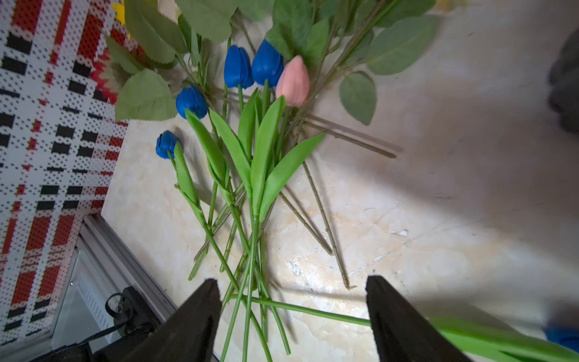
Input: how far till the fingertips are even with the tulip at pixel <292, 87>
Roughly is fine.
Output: I'd say 6 in.
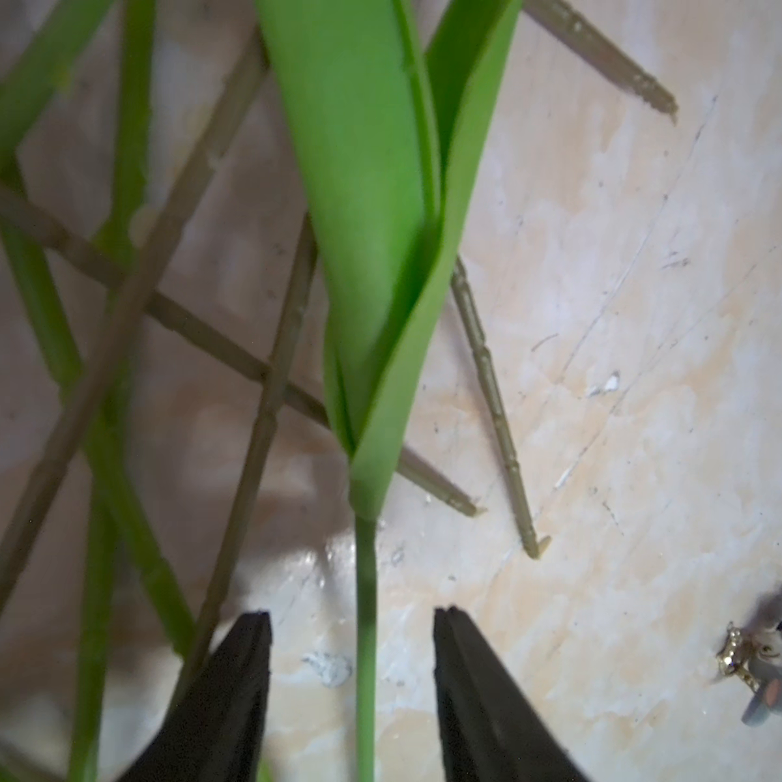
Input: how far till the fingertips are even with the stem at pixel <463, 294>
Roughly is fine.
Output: I'd say 2 in.
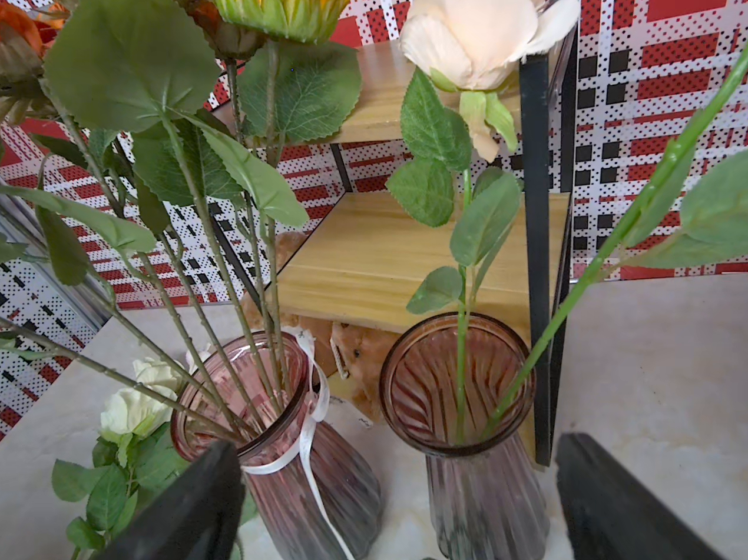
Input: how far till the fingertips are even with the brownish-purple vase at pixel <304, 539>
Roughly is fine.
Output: I'd say 5 in.
